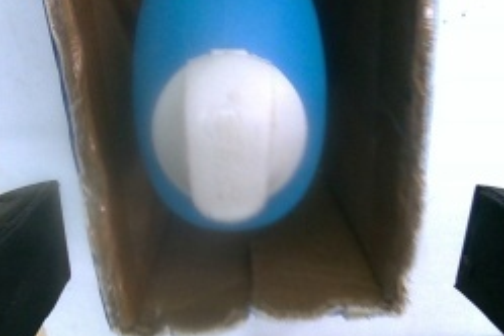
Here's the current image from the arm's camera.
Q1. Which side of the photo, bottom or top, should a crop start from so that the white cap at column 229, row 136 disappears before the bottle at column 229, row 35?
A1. Bottom

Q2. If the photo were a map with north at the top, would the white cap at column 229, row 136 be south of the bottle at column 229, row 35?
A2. Yes

